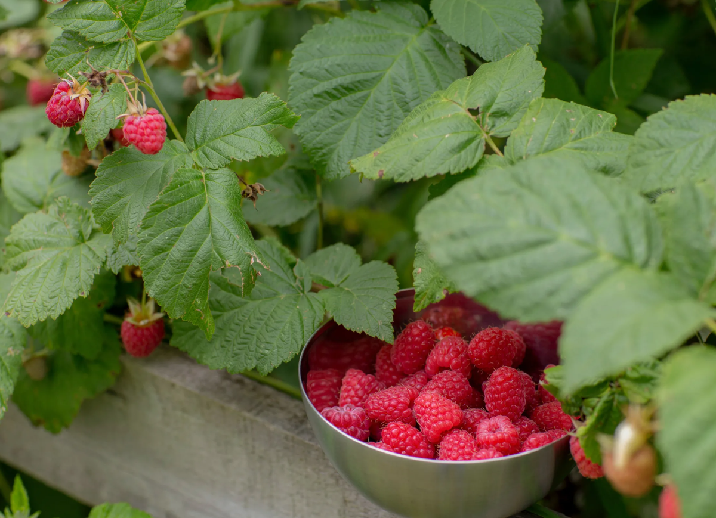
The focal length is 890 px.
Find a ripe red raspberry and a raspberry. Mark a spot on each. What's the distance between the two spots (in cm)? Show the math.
Ripe red raspberry: at (412, 347), depth ~ 37.7 cm
Raspberry: at (505, 393), depth ~ 34.7 cm
Gap across the image ~ 3.8 cm
Depth gap = 37.7 - 34.7 = 3.0 cm
Distance = sqrt(gap across the image**2 + depth gap**2) = sqrt(3.8**2 + 3.0**2) = 4.8 cm
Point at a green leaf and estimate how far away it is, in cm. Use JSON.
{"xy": [538, 236], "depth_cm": 26.4}
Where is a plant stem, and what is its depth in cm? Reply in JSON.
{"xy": [157, 98], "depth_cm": 35.8}
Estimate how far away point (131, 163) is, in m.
0.36
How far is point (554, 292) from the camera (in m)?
0.26
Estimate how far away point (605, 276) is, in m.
0.26
